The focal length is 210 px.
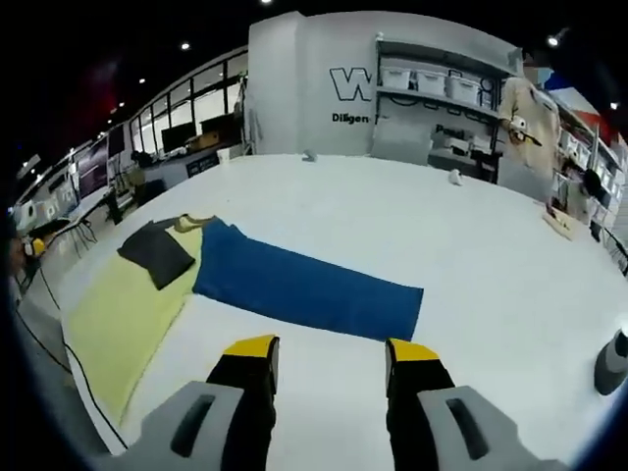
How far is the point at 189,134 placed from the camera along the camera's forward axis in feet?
7.503

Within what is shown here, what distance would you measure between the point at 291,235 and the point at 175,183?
2.470 metres

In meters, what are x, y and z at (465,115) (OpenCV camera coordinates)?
(1.694, -1.562, 1.694)

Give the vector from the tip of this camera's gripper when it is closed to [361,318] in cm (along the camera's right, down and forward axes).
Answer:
(3.2, 3.0, 10.1)

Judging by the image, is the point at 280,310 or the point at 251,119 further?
the point at 251,119

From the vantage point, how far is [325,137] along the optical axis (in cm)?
245.9

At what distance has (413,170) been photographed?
0.764m

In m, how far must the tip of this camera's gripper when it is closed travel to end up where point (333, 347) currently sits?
0.090

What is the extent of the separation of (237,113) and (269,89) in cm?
50.8

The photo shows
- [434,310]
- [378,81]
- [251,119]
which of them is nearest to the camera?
[434,310]

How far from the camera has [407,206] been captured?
472mm

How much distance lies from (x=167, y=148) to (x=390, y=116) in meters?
2.962

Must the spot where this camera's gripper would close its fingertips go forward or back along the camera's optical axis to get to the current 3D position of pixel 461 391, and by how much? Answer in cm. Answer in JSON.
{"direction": "back", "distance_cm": 8.0}

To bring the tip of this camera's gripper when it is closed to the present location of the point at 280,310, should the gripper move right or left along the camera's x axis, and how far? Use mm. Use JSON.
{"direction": "left", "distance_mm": 65}

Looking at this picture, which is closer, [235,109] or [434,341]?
[434,341]

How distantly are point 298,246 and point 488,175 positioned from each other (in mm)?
2142

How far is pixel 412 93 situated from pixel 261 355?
7.002 feet

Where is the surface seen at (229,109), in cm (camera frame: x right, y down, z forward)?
(-176.3, -250.6, 292.9)

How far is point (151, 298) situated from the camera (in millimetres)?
236

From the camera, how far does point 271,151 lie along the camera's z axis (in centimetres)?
253.3

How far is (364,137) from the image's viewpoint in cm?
232.1

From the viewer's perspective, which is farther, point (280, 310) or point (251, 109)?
point (251, 109)

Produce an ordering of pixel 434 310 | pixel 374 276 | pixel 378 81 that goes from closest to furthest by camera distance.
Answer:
1. pixel 434 310
2. pixel 374 276
3. pixel 378 81

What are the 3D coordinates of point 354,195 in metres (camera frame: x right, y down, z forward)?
(0.078, -0.128, 0.524)

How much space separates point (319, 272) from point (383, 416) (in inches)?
8.10

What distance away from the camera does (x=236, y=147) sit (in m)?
2.346

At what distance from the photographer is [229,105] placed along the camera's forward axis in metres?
2.883
